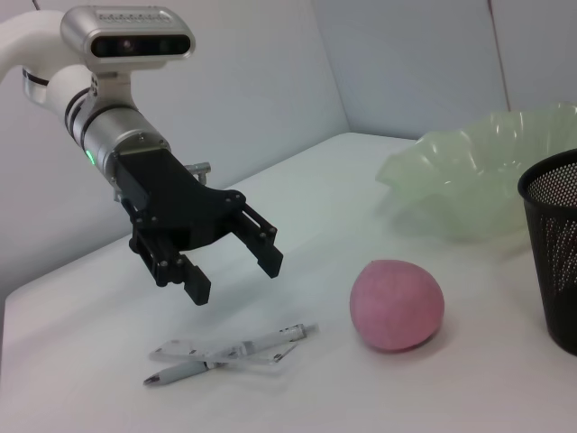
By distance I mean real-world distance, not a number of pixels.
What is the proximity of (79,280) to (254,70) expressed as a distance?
422mm

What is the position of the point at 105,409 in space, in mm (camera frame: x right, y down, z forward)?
(-151, 154, 442)

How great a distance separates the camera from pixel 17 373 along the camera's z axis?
0.551 meters

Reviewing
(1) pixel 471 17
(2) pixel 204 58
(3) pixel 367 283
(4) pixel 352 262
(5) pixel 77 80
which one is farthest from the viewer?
(2) pixel 204 58

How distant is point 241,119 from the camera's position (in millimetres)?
900

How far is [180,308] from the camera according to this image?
560 mm

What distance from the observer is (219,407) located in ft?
1.306

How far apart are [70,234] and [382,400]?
2.009ft

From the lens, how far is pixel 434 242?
514mm

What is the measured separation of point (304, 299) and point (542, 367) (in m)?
0.216

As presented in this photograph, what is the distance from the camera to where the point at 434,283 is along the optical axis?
0.376 meters

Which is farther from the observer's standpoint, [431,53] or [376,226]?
[431,53]

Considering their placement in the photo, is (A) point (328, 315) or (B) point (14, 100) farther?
(B) point (14, 100)

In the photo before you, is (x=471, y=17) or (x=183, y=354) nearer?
(x=183, y=354)

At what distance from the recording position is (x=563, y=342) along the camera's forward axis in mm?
335

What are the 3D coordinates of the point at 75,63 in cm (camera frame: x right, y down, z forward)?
(-18.7, -13.2, 47.0)

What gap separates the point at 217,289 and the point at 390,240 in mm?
187

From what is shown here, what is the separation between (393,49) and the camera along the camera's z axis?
779mm

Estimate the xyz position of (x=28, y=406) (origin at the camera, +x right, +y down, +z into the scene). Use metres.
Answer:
(-0.235, 0.166, 0.486)

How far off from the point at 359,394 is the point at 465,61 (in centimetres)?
46.2

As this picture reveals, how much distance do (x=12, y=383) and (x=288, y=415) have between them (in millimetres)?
318

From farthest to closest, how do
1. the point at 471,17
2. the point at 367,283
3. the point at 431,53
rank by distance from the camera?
1. the point at 431,53
2. the point at 471,17
3. the point at 367,283

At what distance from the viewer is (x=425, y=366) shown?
1.199ft
